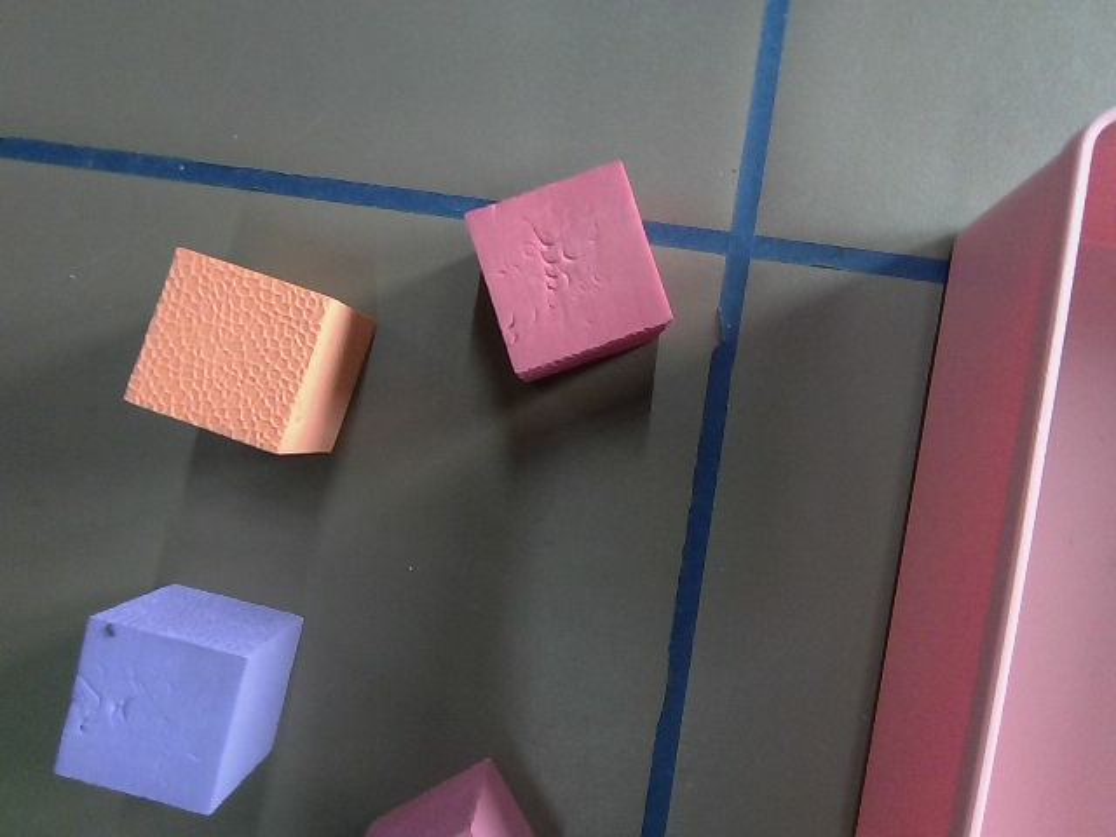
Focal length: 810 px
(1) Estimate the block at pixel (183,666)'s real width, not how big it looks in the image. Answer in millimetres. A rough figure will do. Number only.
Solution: 81
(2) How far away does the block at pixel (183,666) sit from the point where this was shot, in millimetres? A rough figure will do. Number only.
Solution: 290
